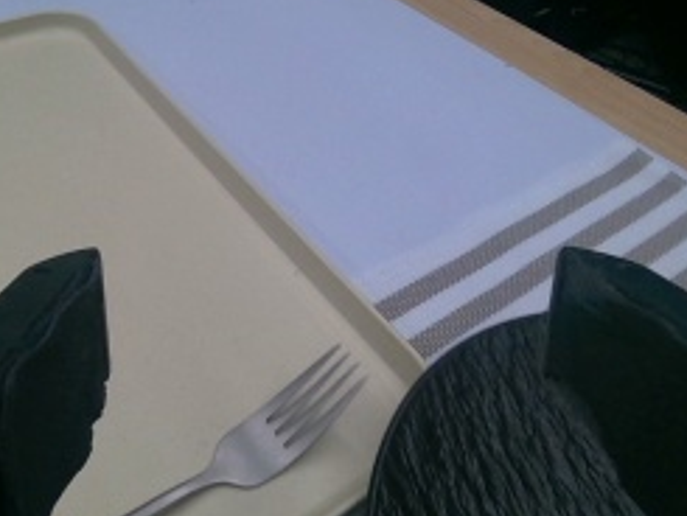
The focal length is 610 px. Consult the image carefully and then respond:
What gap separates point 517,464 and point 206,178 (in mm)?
200

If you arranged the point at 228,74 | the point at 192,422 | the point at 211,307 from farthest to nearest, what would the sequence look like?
the point at 228,74, the point at 211,307, the point at 192,422

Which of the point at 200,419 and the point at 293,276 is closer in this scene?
the point at 200,419

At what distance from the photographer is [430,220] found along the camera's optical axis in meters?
0.33

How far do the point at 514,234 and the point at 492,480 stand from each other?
145mm

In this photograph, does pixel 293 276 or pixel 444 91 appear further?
pixel 444 91

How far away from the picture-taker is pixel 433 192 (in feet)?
1.12

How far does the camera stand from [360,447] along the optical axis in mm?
233

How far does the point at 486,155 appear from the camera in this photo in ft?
1.22

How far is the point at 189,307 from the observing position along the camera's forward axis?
0.26 metres

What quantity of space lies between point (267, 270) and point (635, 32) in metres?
1.94

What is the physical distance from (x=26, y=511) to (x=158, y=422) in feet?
0.55

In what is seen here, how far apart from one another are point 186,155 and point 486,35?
286 mm

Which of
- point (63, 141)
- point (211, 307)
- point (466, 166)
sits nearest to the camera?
point (211, 307)

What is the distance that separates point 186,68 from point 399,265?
20.6 centimetres

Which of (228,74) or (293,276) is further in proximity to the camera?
(228,74)

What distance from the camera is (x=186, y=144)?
1.091 ft

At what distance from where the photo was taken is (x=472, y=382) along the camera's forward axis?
23.9 cm

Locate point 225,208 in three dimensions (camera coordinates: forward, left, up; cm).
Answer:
(30.6, 6.0, 2.5)

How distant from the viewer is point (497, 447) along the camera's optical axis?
23.0 centimetres

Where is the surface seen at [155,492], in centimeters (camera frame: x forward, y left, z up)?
(20.9, 6.6, -8.2)

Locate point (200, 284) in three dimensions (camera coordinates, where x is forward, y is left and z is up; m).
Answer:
(0.273, 0.065, -0.012)

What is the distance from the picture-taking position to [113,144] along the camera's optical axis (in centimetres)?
32.7
